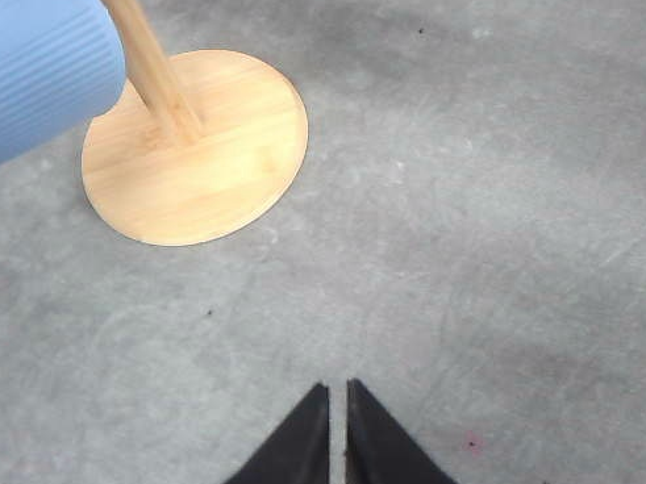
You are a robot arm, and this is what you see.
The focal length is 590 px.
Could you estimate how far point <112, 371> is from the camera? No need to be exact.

around 33 cm

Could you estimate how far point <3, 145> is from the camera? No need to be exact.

around 25 cm

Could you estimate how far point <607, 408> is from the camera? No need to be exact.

around 28 cm

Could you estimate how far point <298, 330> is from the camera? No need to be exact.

around 32 cm

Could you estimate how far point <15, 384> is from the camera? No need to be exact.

around 34 cm

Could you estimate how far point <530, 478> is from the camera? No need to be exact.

around 27 cm

